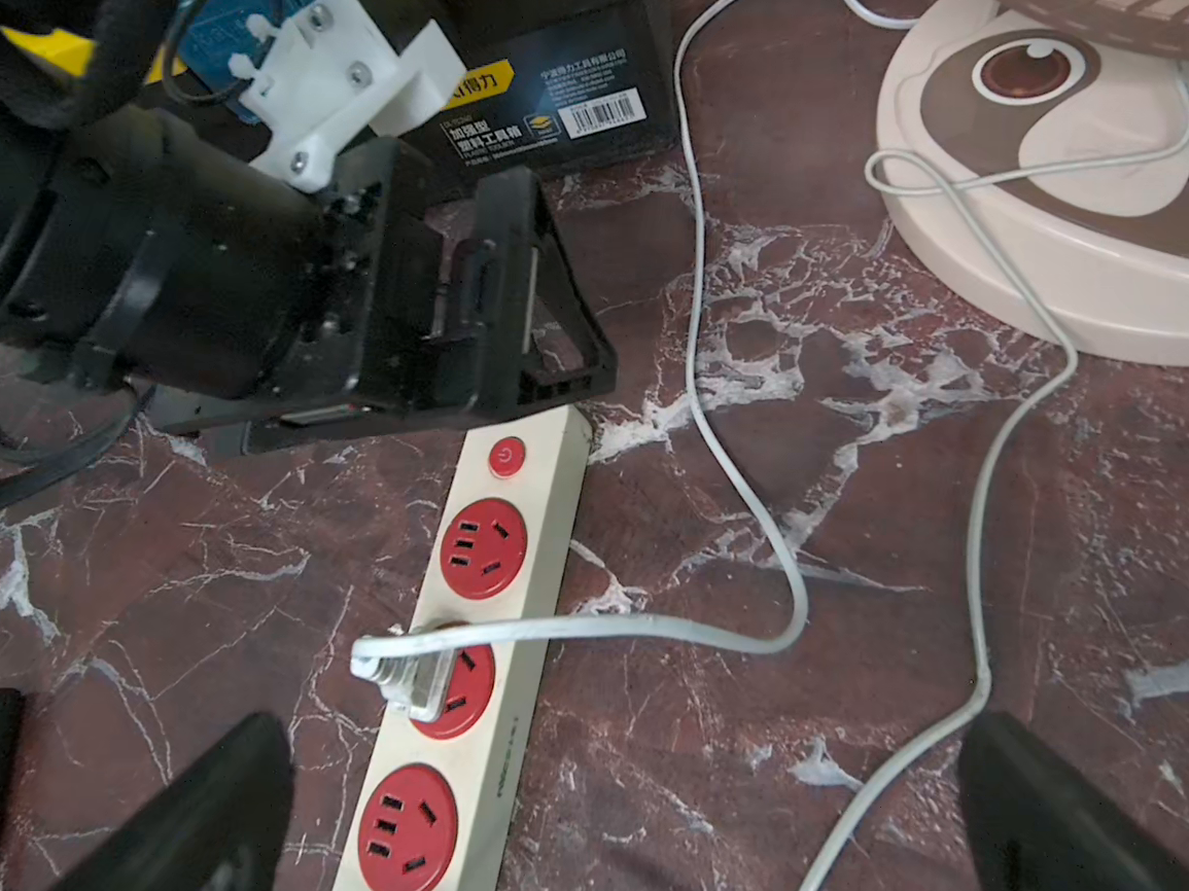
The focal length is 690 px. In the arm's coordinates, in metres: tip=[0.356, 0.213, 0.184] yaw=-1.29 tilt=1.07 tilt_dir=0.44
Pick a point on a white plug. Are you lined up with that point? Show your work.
White plug: pixel (415, 673)
Going straight down, the gripper lands at: (772, 803)
Gap right in the image: about -0.110 m
Gap up in the image: about 0.034 m
Image right, in the arm's axes = (cos(yaw), sin(yaw)) = (cos(-1.29), sin(-1.29)) = (0.277, -0.961)
Image up, in the arm's axes = (-sin(yaw), cos(yaw)) = (0.961, 0.277)
Move = gap right * image right + gap up * image up = -0.110 * (0.277, -0.961) + 0.034 * (0.961, 0.277) = (0.002, 0.115) m
New position = tip + move = (0.356, 0.213) + (0.002, 0.115) = (0.358, 0.328) m
Distance to move = sqrt(0.002^2 + 0.115^2) = 0.115 m
Lined up (within 0.02 m)? 0.115 >= 0.02, so no
